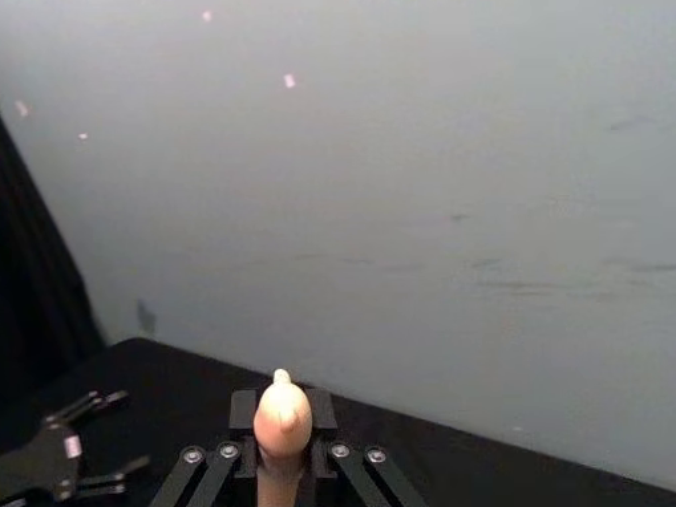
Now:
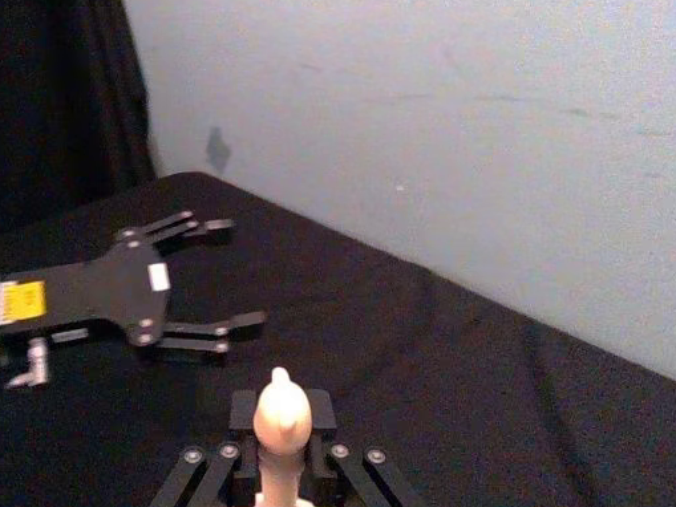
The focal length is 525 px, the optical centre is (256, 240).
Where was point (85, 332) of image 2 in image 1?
[23, 501]
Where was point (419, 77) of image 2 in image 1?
[258, 249]
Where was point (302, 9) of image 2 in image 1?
[174, 211]
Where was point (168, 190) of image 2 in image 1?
[110, 360]
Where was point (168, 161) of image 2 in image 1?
[110, 331]
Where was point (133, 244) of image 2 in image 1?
[54, 426]
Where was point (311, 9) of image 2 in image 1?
[180, 210]
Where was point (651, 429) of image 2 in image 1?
[453, 478]
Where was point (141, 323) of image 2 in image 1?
[61, 484]
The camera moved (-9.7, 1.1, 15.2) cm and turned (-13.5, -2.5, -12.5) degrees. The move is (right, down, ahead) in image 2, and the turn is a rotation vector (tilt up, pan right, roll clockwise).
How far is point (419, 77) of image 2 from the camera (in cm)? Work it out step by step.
Same point in image 1: (258, 249)
Lens distortion: small
Without the rotation = (258, 249) rotated by (13.5, 2.5, 12.5) degrees = (293, 127)
Disparity in x = 293 − 419 = -126 px
Pixels from centre = 293 − 256 = 37 px
Depth = (focal length × move right − pixels from centre × move ahead) ÷ disparity = (525 × (-9.7) − 37 × 15.2) ÷ (-126) = (-5092.5 − 562.4) ÷ (-126) = -5654.9 ÷ (-126) = 44.9 cm
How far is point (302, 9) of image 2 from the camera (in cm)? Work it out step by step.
Same point in image 1: (174, 211)
Lens distortion: small
Without the rotation = (174, 211) rotated by (13.5, 2.5, 12.5) degrees = (216, 69)
Disparity in x = 216 − 302 = -86 px
Pixels from centre = 216 − 256 = -40 px
Depth = (focal length × move right − pixels from centre × move ahead) ÷ disparity = (525 × (-9.7) − (-40) × 15.2) ÷ (-86) = (-5092.5 − (-608)) ÷ (-86) = -4484.5 ÷ (-86) = 52.1 cm
